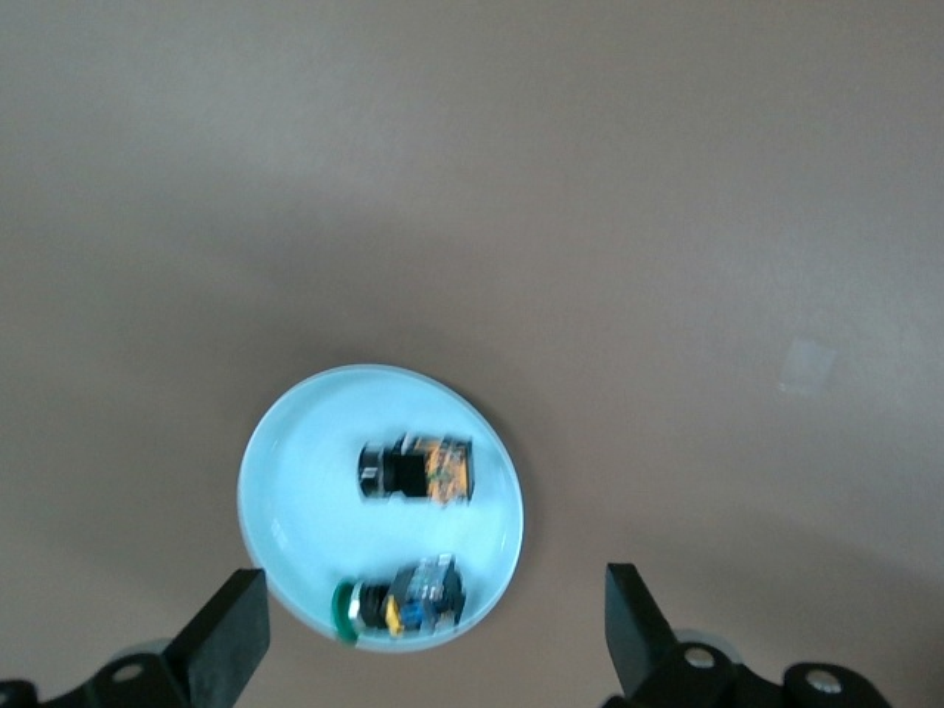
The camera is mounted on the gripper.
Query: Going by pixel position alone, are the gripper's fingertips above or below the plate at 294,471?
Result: below
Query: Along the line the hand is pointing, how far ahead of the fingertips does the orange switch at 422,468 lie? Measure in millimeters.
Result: 170 mm
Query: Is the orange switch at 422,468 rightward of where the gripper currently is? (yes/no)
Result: no
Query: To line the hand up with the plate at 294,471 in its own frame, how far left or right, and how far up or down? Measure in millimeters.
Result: left 111 mm, then down 30 mm
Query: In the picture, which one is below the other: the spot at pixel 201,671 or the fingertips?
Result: the spot at pixel 201,671
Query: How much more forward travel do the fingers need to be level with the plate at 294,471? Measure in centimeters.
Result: 21.2 cm
